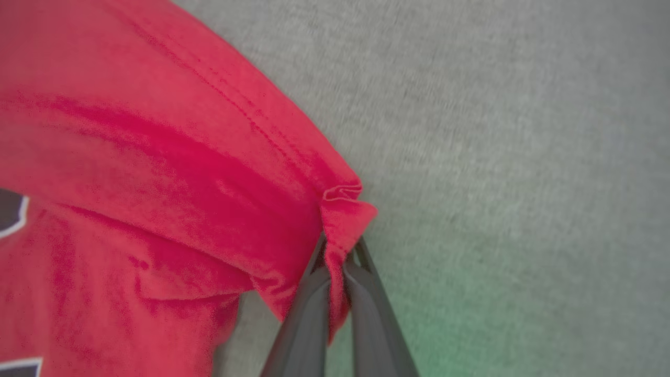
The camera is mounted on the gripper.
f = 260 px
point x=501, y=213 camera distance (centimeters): 11.0
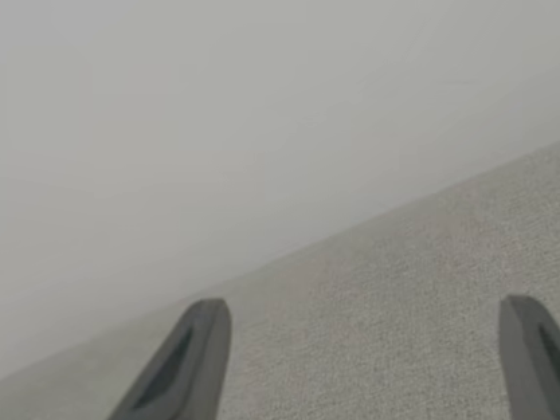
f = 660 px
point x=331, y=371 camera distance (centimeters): 34.9
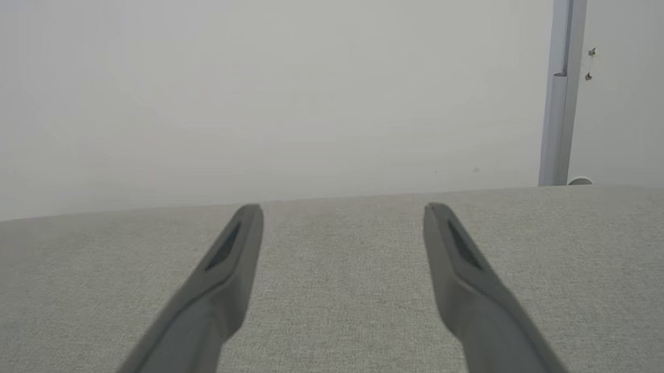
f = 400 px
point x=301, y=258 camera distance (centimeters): 40.0
